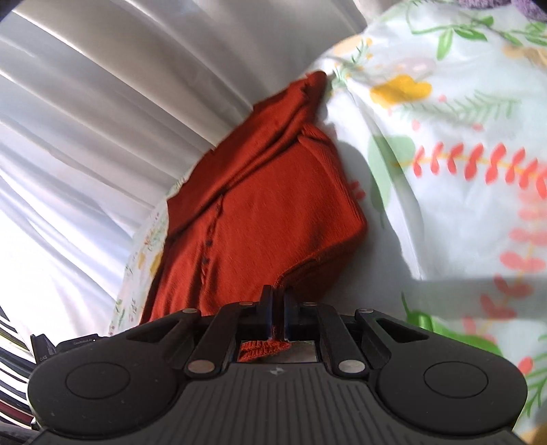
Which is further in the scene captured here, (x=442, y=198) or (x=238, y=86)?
(x=238, y=86)

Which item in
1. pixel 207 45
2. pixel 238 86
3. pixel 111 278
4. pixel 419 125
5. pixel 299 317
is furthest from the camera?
pixel 111 278

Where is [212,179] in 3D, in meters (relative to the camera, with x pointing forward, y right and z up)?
(0.437, -0.117, 0.094)

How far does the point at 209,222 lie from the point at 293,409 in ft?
1.199

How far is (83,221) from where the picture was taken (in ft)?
2.523

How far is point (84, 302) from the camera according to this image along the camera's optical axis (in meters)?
0.767

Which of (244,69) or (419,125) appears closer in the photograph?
(419,125)

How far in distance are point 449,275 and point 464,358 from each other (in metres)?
0.076

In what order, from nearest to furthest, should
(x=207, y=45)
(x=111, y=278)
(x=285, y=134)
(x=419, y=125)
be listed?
1. (x=419, y=125)
2. (x=285, y=134)
3. (x=207, y=45)
4. (x=111, y=278)

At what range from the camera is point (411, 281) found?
133mm

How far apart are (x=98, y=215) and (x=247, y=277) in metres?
0.837

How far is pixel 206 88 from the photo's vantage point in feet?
1.592

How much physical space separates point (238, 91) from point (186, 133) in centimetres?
16.6

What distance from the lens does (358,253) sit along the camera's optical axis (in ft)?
0.534

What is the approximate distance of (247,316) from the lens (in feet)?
0.306

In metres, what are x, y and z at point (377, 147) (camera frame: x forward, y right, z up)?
(0.178, 0.077, 0.065)

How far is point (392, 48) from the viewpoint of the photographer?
0.881 ft

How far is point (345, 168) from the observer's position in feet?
0.750

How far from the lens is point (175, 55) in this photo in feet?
1.335

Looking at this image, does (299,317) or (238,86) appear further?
(238,86)

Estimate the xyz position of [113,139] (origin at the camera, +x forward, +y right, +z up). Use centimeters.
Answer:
(53.8, -43.5, 24.5)

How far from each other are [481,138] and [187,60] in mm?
536
